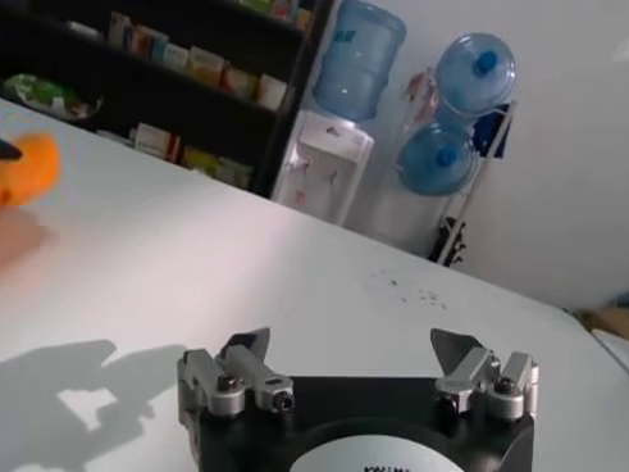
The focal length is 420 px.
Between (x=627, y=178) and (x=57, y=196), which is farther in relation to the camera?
(x=627, y=178)

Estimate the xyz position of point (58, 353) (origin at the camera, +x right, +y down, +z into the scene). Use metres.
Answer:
(-0.157, 0.072, 0.261)

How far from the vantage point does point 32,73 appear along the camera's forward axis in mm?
1930

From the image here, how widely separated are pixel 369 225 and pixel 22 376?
1.845 meters

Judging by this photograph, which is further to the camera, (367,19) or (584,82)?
(584,82)

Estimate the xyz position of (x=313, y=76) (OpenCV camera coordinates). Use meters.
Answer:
(-0.004, -0.661, 1.741)

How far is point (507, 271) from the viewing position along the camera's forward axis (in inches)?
80.44

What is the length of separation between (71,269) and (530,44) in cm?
191.7

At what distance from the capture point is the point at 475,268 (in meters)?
2.054

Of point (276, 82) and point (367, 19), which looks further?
point (276, 82)

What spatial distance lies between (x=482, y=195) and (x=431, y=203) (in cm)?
23.8

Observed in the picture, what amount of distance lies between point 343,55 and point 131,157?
110.0 cm

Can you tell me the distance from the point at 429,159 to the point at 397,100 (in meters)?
0.430

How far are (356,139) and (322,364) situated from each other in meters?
1.294

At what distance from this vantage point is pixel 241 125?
1906 mm

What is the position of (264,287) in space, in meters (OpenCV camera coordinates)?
(-0.050, 0.052, 0.425)

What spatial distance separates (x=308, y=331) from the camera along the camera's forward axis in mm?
380

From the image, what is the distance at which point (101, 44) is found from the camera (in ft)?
5.511

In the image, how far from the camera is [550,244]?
197.6cm

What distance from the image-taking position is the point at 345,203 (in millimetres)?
1636

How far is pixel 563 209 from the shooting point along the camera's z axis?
6.273 feet

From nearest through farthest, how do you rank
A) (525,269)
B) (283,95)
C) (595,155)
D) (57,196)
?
(57,196) → (283,95) → (595,155) → (525,269)

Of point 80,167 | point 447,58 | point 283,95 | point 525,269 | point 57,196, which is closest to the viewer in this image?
point 57,196
